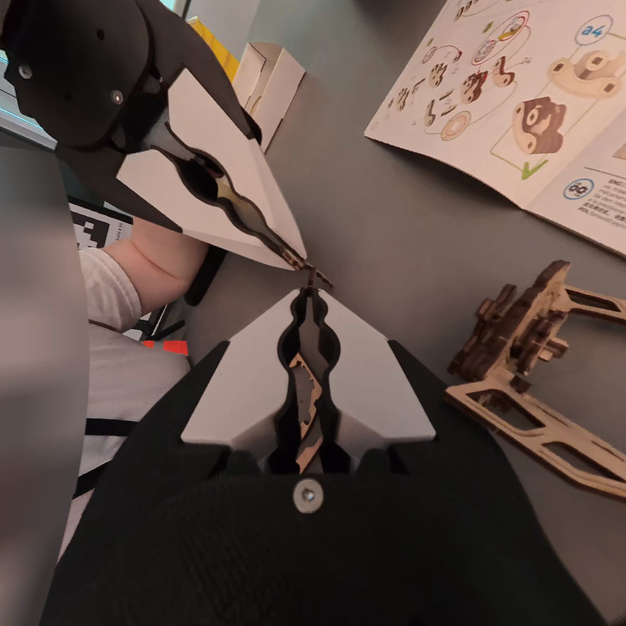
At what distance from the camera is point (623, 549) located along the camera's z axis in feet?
0.274

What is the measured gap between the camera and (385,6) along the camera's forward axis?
0.228 metres

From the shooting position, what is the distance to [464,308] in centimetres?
13.3

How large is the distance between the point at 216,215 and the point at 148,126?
0.061 meters

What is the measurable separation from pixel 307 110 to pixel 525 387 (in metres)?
0.339

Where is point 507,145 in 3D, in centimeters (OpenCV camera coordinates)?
(8.9, -7.6, 12.0)

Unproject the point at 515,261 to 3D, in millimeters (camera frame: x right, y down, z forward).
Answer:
(93, -24, 120)

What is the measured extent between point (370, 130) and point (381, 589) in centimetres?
25.5

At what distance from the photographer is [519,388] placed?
0.248 feet

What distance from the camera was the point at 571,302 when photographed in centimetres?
9.0

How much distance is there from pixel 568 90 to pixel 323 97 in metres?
0.235

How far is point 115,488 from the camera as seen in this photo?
0.180ft

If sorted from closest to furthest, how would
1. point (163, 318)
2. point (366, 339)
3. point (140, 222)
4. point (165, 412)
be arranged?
point (165, 412), point (366, 339), point (140, 222), point (163, 318)

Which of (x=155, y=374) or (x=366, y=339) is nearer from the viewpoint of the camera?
(x=366, y=339)

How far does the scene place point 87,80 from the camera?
0.120m

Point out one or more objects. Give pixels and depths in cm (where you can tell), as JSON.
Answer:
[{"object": "white box", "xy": [271, 84], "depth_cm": 31.1}, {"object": "bright window", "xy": [3, 67]}]

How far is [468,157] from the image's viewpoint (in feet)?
0.427

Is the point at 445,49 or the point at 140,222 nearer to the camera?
the point at 445,49
